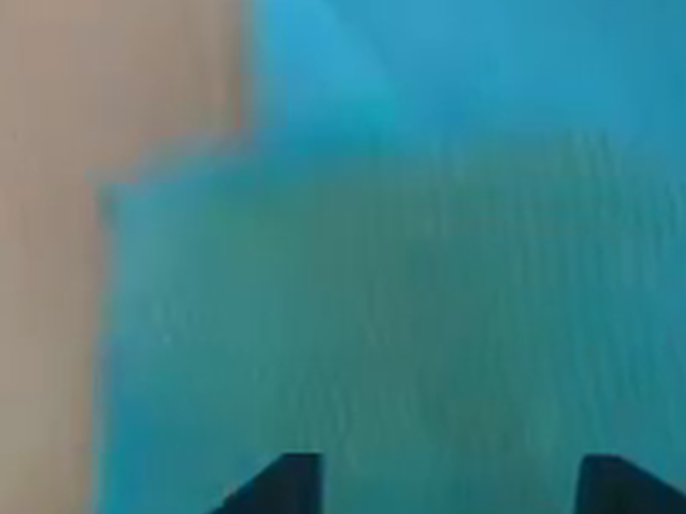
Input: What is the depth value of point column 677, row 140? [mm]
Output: 186
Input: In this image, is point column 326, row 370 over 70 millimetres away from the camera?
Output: Yes.
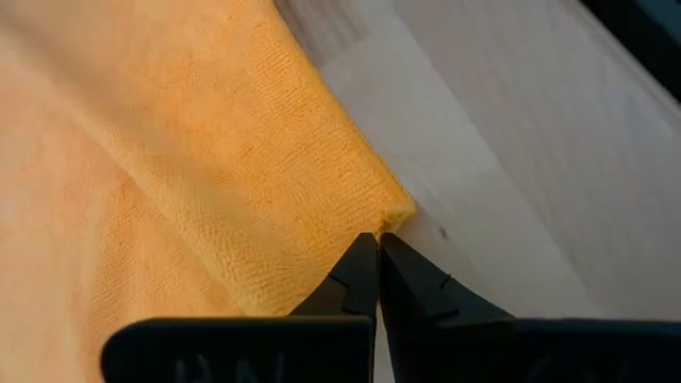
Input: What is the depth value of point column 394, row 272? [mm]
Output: 81
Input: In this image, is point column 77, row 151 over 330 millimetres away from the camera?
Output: No.
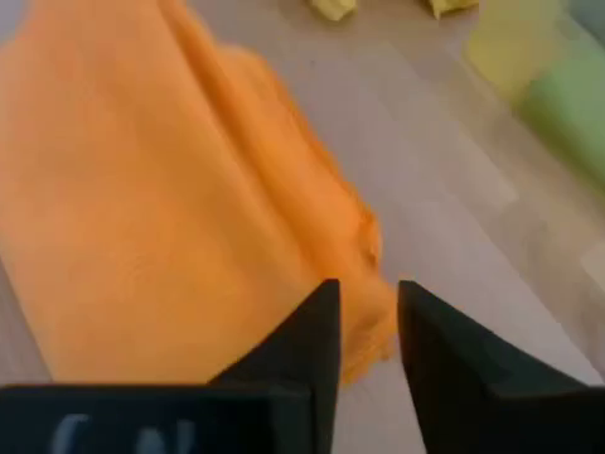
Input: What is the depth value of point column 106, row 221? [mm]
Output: 145
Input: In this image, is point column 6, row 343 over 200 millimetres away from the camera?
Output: No.
